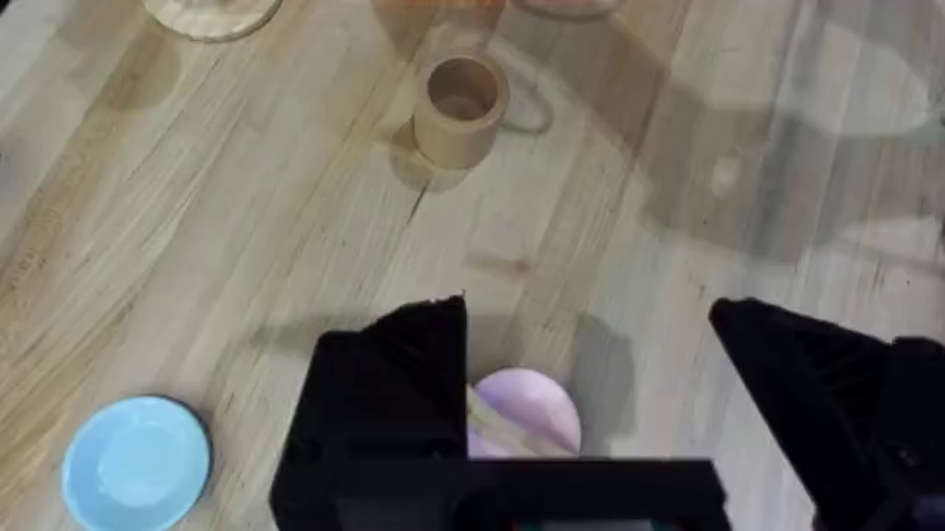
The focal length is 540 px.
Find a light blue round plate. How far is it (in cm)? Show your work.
Location: (136, 463)
Opposite edges: (62, 463), (211, 463)
Size in the image = 211 - 62 = 149 px
Actual size: about 8.1 cm
Depth = focal length * actual size / size in the image = 540 * 8.1 / 149 = 29.4 cm
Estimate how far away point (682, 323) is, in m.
0.375
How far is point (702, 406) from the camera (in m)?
0.364
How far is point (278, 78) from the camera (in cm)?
38.1
